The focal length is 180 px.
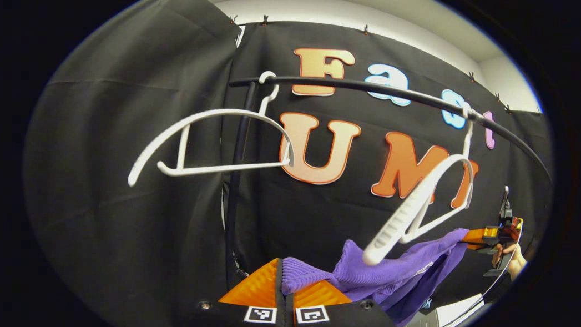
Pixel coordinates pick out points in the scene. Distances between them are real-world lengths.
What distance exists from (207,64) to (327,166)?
2.341ft

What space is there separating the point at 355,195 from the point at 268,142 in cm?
46.3

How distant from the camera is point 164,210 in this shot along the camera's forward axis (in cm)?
48.8

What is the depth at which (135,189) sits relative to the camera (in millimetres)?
369

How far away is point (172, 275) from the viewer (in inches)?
18.59

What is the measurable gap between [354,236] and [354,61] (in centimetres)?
91.3

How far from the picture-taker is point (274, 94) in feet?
1.04

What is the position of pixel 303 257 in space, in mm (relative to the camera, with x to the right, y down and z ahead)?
(75, 565, 816)

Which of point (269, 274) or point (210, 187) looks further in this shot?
point (210, 187)

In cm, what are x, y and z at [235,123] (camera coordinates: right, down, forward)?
(-24.4, -20.7, 75.3)

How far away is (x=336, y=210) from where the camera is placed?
73.8 cm

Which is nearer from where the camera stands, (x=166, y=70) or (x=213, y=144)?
(x=166, y=70)

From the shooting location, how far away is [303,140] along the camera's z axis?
2.407 feet

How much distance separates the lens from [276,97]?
735mm

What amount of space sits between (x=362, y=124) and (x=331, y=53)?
0.41m

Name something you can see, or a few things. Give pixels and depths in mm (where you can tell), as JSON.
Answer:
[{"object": "purple knitted garment", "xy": [387, 270]}, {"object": "white hanger", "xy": [422, 206]}, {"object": "black rail", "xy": [392, 92], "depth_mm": 202}]

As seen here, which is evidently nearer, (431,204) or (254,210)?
(431,204)

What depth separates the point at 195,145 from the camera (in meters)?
0.61
